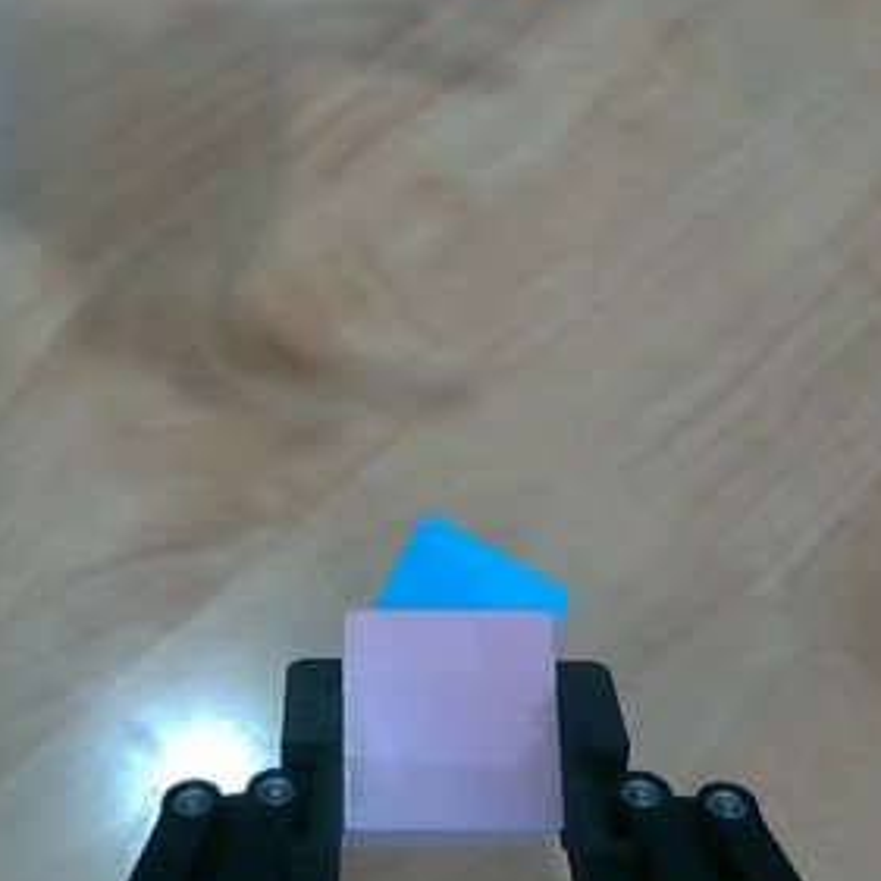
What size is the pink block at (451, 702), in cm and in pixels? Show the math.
Physical span ≈ 2.7 cm
Endpoints: (451, 612), (451, 832)
Apparent span = 832 − 612 = 220 px
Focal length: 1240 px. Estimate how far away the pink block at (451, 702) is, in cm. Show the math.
Distance = focal length × physical span ÷ apparent span = 1240 × 2.7 ÷ 220 = 15.2 cm
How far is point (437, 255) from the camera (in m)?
0.279
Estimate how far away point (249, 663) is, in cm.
23.8
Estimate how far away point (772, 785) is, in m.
0.237
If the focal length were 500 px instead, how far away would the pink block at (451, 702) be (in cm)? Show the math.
Distance = focal length × physical span ÷ apparent span = 500 × 2.7 ÷ 220 = 6.1 cm
